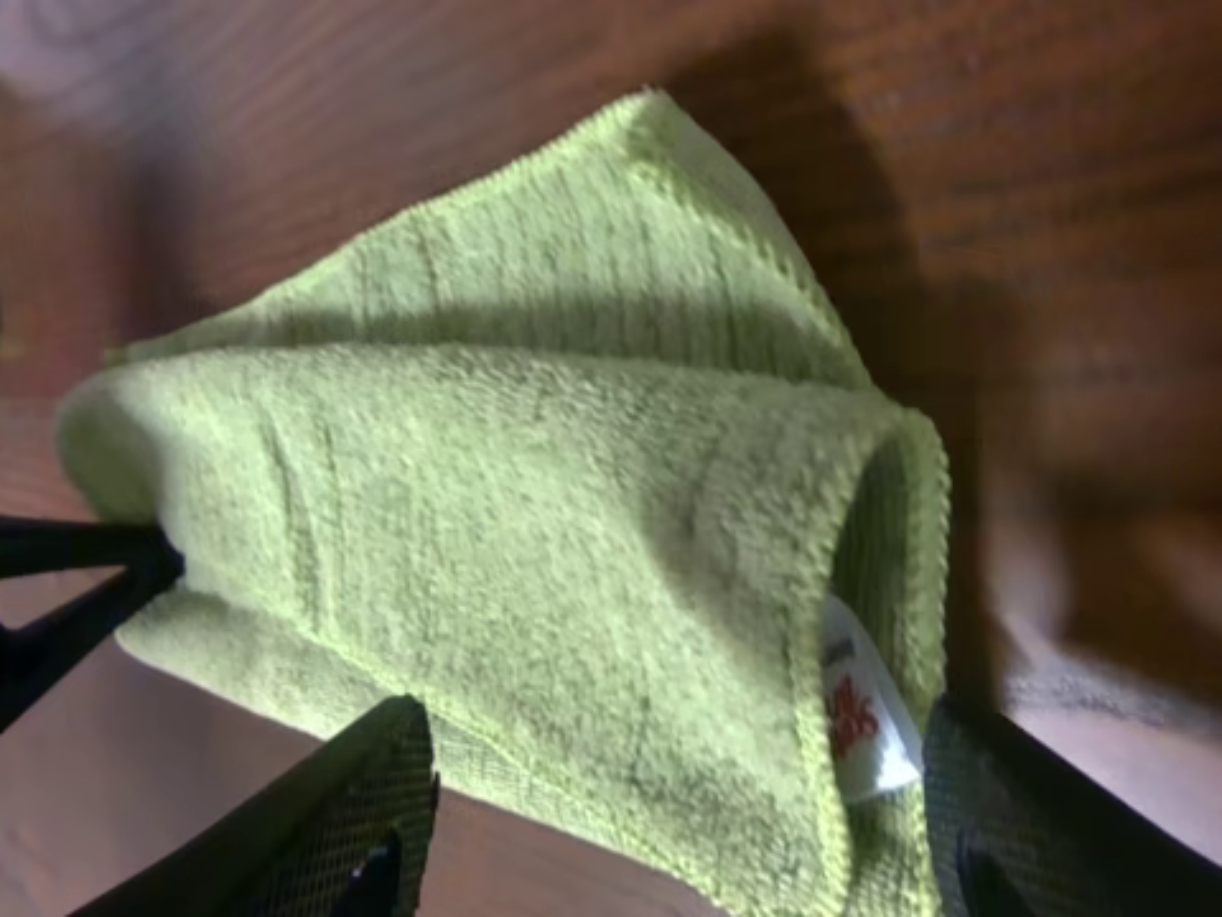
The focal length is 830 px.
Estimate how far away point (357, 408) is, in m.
0.175
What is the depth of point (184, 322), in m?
0.271
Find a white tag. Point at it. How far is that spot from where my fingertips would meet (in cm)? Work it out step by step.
Where the fingertips would meet: at (665, 758), depth ≈ 9.5 cm
White tag: at (874, 737), depth ≈ 10.9 cm
Forward = object depth - fingertip depth = 10.9 - 9.5 = 1.4 cm
Right of the fingertips ≈ 2.7 cm
Down from the fingertips ≈ 0.2 cm
Distance = √(forward² + right² + down²) = √(1.4² + 2.7² + 0.2²) = 3.0 cm
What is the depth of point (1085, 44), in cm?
9.4
